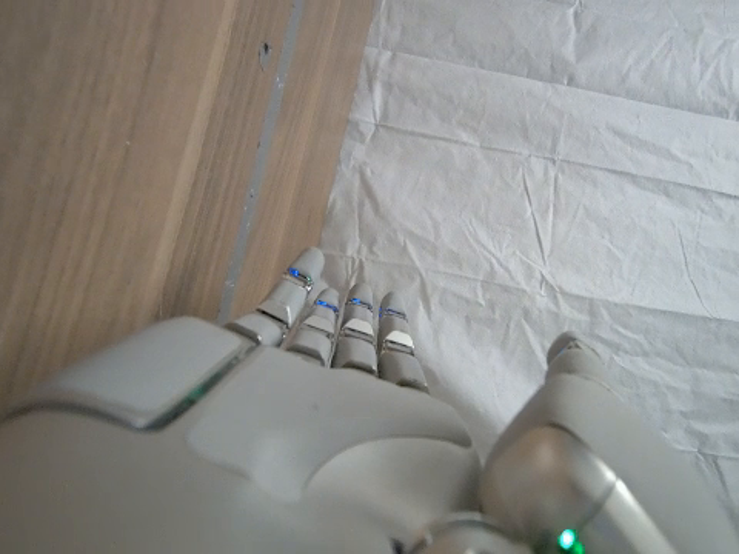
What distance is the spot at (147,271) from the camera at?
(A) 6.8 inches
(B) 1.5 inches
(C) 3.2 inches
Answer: A
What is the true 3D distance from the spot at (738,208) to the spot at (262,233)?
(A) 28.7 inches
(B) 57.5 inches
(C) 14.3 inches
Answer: A
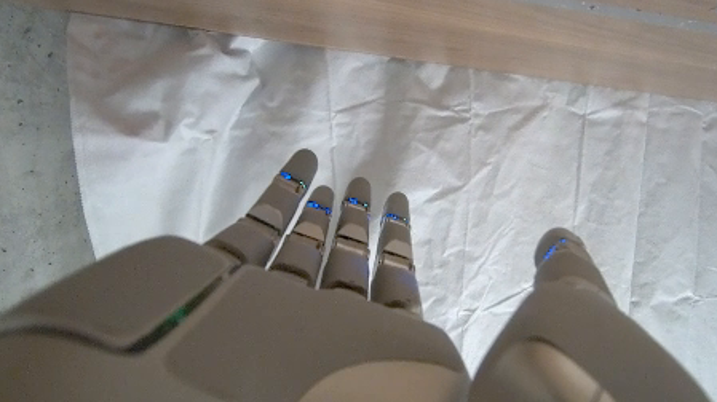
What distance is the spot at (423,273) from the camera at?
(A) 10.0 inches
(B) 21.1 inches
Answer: B
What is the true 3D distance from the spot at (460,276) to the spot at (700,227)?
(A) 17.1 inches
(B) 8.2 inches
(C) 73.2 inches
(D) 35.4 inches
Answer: A
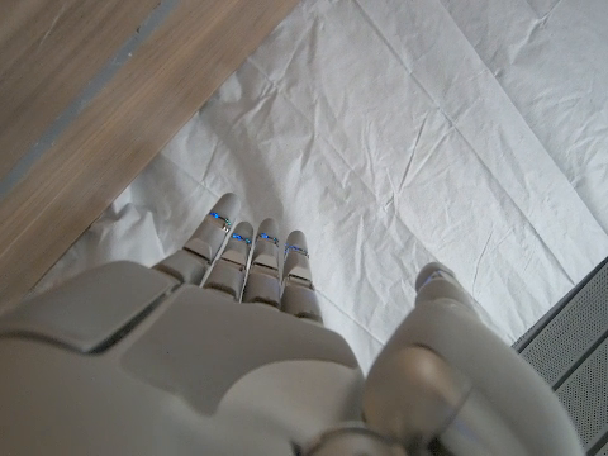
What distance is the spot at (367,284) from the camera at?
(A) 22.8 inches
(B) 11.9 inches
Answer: A
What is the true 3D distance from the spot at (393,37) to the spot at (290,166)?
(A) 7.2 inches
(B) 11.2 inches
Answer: B
